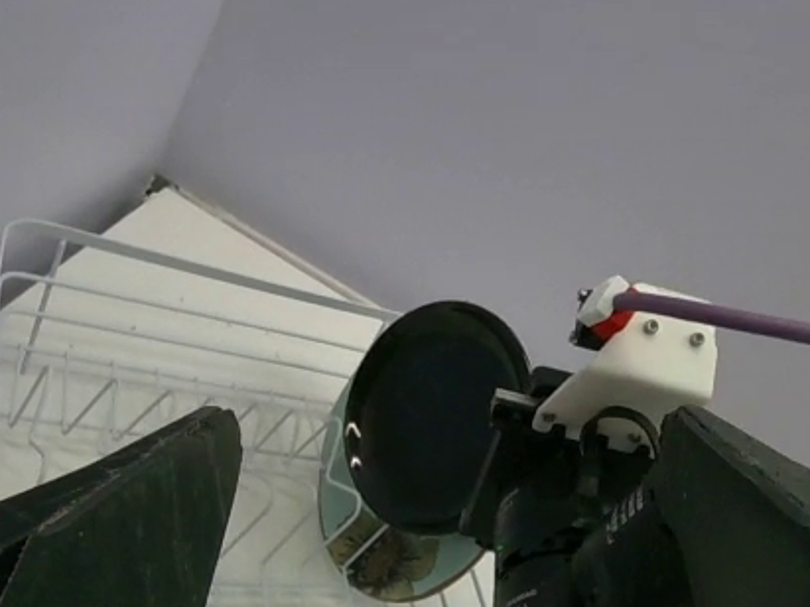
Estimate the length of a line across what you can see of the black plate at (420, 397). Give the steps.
Physical size ~ 14.8 cm
Opposite edges: (375, 513), (476, 306)
Apparent size = sqrt((476 - 375)**2 + (513 - 306)**2) = 230 px
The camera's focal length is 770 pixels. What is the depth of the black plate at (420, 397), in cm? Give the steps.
Distance from the camera = focal length * physical size / apparent size = 770 * 14.8 / 230 = 49.5 cm
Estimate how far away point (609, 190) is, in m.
0.734
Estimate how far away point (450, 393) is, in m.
0.502
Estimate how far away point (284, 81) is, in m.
0.723
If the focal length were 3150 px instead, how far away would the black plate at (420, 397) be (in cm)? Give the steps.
Distance from the camera = focal length * physical size / apparent size = 3150 * 14.8 / 230 = 202.7 cm
